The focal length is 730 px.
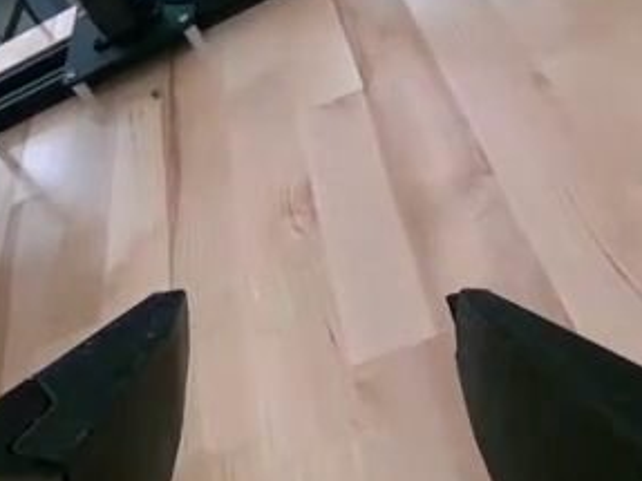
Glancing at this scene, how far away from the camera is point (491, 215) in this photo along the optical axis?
0.349m

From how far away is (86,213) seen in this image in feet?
1.593

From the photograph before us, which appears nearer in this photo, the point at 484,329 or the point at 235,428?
the point at 484,329

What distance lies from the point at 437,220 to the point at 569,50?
127 mm

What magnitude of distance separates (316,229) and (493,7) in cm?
18.5

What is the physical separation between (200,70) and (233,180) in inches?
5.64

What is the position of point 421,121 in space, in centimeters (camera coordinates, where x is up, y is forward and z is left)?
(6.7, 40.9, -5.5)

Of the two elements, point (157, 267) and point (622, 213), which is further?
point (157, 267)

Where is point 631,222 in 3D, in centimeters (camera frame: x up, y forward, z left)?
(0.8, 31.8, -13.1)

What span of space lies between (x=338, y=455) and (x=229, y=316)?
10.3 cm

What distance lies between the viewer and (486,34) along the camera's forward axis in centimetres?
43.6

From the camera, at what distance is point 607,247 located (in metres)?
0.315

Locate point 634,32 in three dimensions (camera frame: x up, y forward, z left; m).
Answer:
(0.110, 0.388, -0.163)

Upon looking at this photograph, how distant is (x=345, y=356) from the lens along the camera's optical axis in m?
0.331

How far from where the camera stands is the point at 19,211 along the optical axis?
0.524 metres

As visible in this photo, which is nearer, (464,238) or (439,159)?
(464,238)

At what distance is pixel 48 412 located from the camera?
67 millimetres

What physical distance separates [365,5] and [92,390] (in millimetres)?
475

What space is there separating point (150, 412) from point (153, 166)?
42.2cm

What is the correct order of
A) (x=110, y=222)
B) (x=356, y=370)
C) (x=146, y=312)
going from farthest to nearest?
(x=110, y=222) → (x=356, y=370) → (x=146, y=312)

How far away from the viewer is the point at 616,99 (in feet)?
1.193

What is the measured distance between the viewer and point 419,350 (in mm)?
319

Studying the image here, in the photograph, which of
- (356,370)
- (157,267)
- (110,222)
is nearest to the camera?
(356,370)
